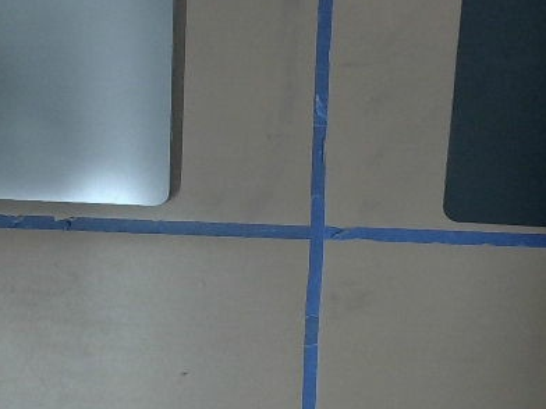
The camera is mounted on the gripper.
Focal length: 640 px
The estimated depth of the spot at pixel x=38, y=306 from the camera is 0.478 m.
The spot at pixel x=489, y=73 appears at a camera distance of 0.455 m.
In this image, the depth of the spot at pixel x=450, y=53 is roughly 0.455 m.
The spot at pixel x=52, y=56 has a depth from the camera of 0.459 m.
